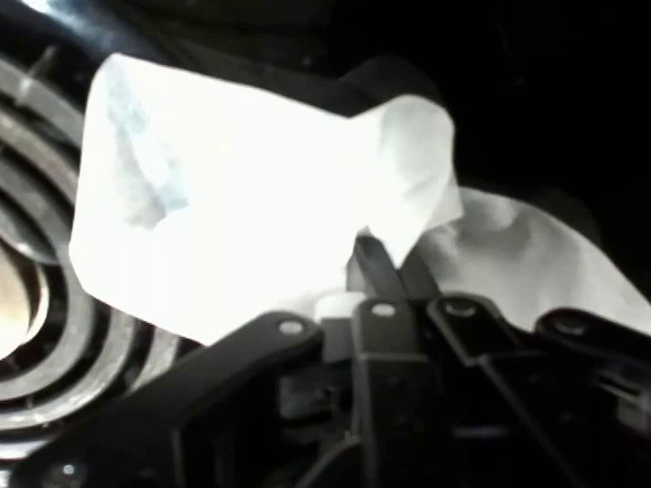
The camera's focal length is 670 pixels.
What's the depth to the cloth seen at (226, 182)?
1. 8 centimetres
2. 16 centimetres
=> 2. 16 centimetres
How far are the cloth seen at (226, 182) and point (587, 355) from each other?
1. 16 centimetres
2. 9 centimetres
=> 2. 9 centimetres
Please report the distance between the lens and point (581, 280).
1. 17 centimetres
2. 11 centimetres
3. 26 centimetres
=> 1. 17 centimetres
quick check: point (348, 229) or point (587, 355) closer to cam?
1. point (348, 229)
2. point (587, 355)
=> 2. point (587, 355)
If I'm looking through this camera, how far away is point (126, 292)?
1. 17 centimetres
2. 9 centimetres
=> 1. 17 centimetres
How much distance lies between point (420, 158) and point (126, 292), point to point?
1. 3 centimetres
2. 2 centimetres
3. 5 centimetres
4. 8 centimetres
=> 4. 8 centimetres
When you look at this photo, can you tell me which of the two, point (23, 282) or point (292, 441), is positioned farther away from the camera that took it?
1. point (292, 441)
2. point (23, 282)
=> 2. point (23, 282)
